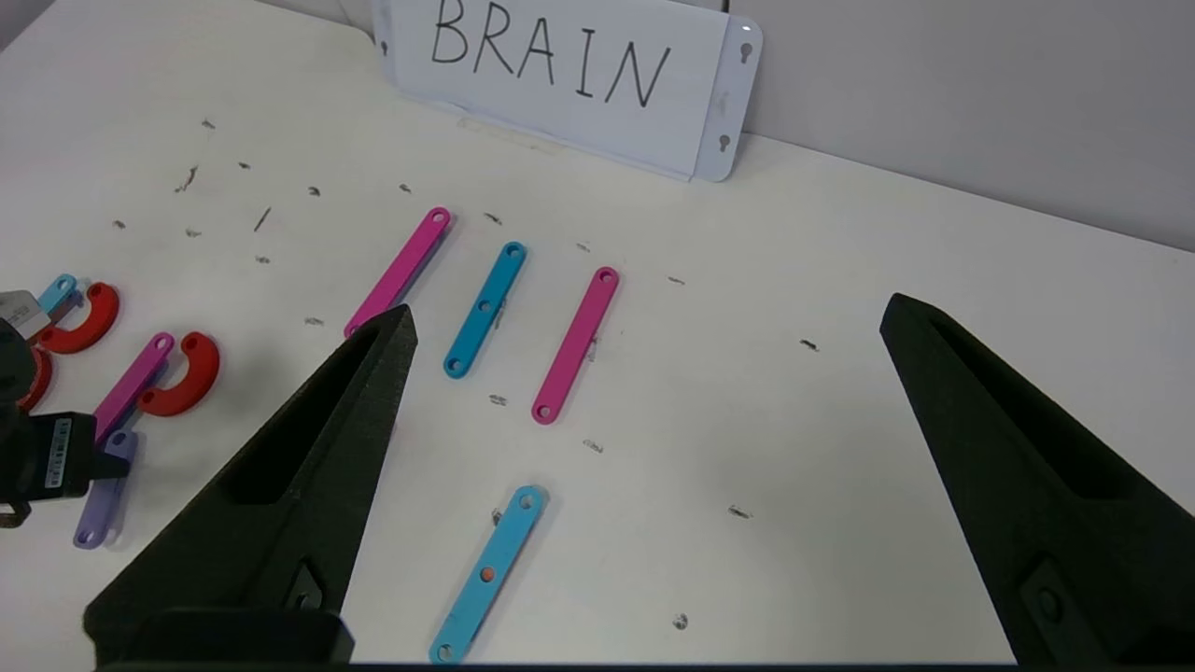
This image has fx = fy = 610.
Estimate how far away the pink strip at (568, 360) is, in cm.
46.3
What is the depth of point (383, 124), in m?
0.560
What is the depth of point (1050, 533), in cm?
8.3
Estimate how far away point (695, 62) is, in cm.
44.1
